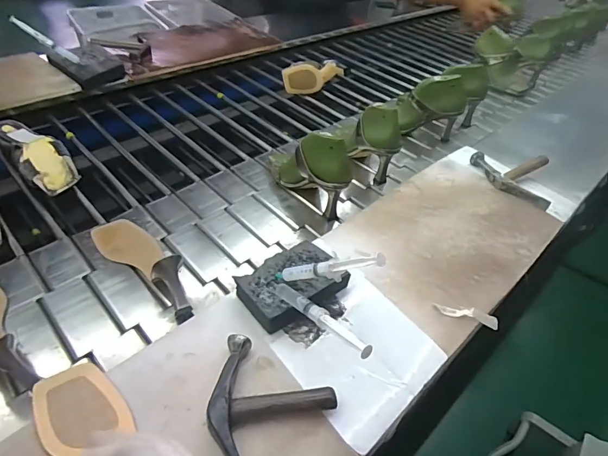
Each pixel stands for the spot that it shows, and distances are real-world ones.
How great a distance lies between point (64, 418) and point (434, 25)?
6.063 feet

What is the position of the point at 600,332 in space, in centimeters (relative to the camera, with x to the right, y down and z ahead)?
(110.8, 39.1, 152.9)

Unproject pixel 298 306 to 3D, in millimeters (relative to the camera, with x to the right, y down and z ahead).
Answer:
(-7, 92, 478)

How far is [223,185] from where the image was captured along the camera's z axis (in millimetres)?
800

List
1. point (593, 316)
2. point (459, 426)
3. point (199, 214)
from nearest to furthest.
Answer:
1. point (199, 214)
2. point (459, 426)
3. point (593, 316)

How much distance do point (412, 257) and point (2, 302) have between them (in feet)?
1.953

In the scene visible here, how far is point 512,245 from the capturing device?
0.674 m

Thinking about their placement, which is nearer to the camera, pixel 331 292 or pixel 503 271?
pixel 331 292

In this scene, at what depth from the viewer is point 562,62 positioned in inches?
67.77

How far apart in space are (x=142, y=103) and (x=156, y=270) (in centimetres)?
59.2

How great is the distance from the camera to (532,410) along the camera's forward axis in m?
1.206

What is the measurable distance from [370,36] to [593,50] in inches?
49.03

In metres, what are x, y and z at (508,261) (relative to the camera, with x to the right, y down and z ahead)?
(0.322, 0.053, 0.643)

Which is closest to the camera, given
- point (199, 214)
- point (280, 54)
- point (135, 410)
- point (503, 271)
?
point (135, 410)

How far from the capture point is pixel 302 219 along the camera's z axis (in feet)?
2.487

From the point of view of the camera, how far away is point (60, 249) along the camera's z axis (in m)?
0.636

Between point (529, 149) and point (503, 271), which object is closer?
point (503, 271)

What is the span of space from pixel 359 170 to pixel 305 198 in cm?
17.5

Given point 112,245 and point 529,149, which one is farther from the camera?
point 529,149

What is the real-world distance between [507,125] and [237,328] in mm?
905

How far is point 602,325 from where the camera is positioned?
1538 millimetres

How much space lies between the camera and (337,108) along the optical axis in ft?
3.949

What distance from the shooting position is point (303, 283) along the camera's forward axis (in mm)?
525
